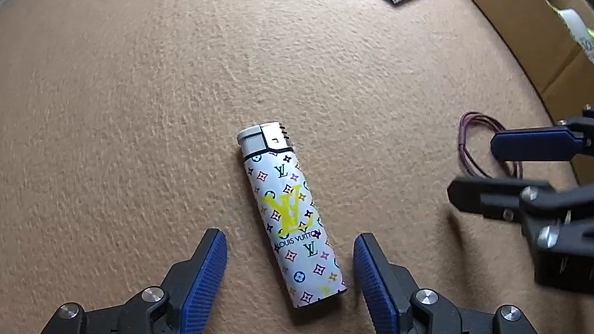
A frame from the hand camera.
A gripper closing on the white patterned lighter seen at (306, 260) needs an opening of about 2 cm.
